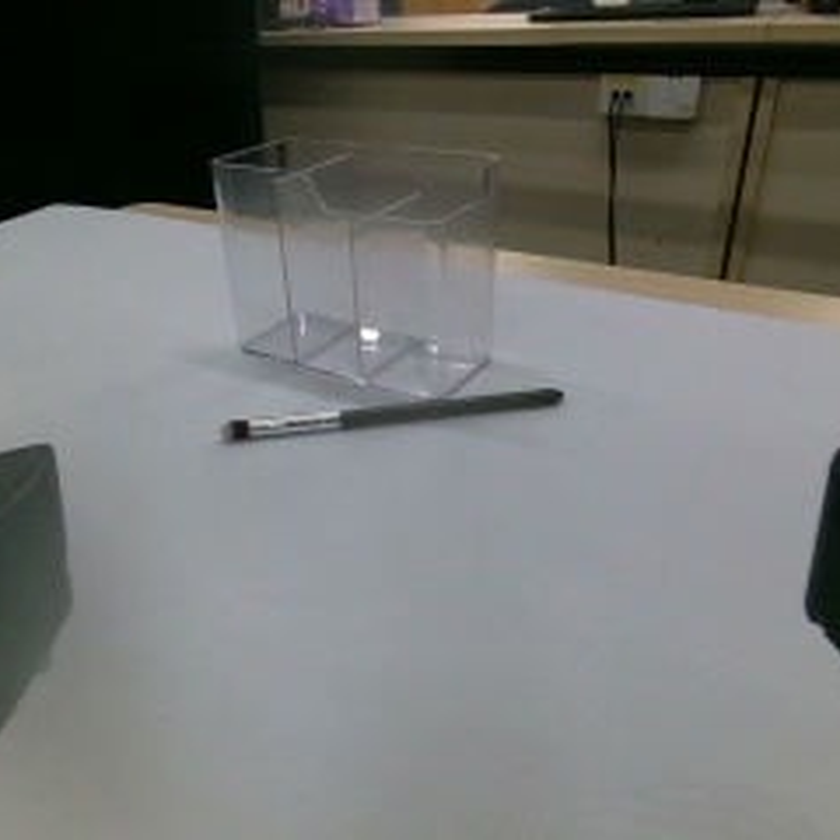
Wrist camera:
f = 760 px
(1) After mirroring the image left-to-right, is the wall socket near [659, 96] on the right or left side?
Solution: left
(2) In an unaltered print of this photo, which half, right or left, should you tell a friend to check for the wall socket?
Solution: right
